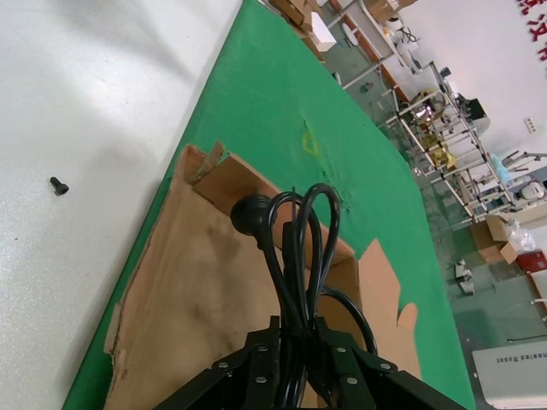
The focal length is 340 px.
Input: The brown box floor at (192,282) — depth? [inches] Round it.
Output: Approximately 10in.
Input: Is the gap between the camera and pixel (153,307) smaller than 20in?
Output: Yes
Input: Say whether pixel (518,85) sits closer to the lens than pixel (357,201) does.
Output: No
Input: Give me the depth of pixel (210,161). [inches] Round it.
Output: Depth: 11in.
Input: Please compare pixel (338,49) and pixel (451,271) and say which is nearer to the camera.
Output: pixel (451,271)
